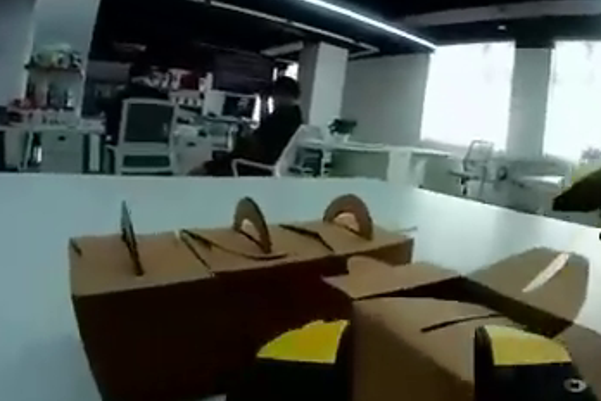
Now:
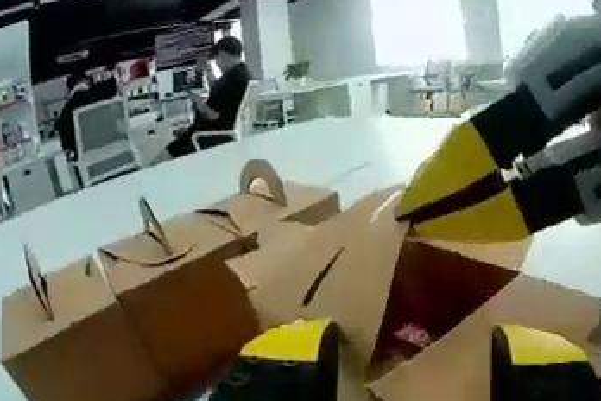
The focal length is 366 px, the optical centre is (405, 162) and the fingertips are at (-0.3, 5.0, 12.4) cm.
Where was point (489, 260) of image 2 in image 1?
[546, 308]
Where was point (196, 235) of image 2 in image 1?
[291, 244]
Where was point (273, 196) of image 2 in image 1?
[360, 230]
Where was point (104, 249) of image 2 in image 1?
[189, 232]
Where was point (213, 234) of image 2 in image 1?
[308, 247]
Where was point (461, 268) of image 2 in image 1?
[527, 314]
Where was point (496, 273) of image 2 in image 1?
[553, 321]
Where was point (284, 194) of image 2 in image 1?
[371, 231]
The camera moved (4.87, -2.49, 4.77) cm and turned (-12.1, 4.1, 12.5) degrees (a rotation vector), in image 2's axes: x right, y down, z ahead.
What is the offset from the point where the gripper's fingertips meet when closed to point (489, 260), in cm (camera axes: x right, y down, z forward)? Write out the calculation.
In image 1: (546, 308)
Lens distortion: too large to triangulate
Depth ≈ 18.7 cm
Right of the camera ≈ 4.5 cm
Down from the camera ≈ 5.2 cm
Offset = (right, down, depth) - fingertips = (4.5, 5.2, 18.7) - (-0.3, 5.0, 12.4) = (4.8, 0.2, 6.3) cm
Between the fingers? no
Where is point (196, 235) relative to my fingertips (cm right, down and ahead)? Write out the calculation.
In image 1: (291, 244)
Lens distortion: too large to triangulate
Depth ≈ 22.2 cm
Right of the camera ≈ -14.7 cm
Down from the camera ≈ 5.1 cm
Offset = (right, down, depth) - fingertips = (-14.7, 5.1, 22.2) - (-0.3, 5.0, 12.4) = (-14.4, 0.1, 9.8) cm
Between the fingers? no
